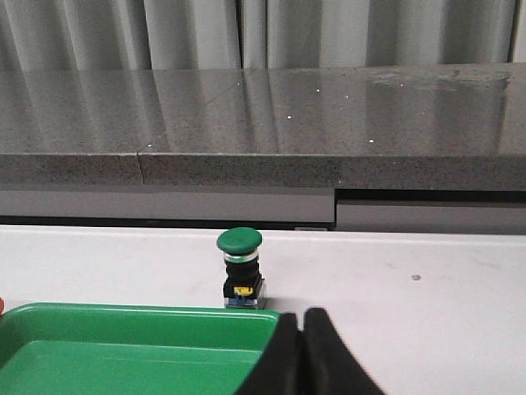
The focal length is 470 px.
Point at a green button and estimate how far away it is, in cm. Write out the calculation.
Location: (238, 240)
Endpoints: (217, 241), (261, 241)
Span in pixels = 261 - 217 = 44 px
Actual span ≈ 3.6 cm
Depth = focal length × actual span / span in pixels = 470 × 3.6 / 44 = 38.5 cm
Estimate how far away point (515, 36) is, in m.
1.039
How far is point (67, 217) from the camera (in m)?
0.598
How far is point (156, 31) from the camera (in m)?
0.985
